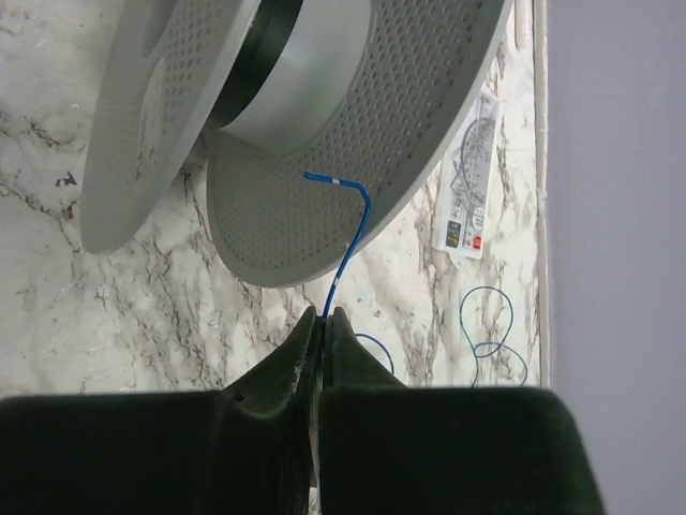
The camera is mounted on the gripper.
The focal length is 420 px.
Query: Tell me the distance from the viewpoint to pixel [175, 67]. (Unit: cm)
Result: 10.2
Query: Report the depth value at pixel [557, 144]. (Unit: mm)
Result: 541
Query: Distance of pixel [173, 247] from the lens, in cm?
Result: 25.5
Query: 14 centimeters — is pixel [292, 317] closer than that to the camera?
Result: no
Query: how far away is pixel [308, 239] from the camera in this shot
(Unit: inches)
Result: 6.1
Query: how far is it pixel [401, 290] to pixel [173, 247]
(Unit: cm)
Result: 20.6
